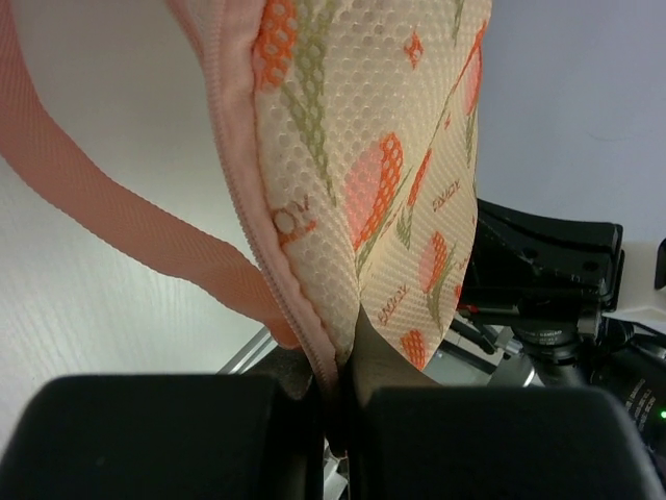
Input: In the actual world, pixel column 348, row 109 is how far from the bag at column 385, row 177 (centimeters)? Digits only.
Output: 3
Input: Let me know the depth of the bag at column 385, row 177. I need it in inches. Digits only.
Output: 5
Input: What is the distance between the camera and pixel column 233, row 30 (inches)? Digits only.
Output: 3
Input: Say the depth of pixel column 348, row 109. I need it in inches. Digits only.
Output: 4
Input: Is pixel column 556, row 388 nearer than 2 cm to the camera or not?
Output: nope
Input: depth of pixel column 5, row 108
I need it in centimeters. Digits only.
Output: 13
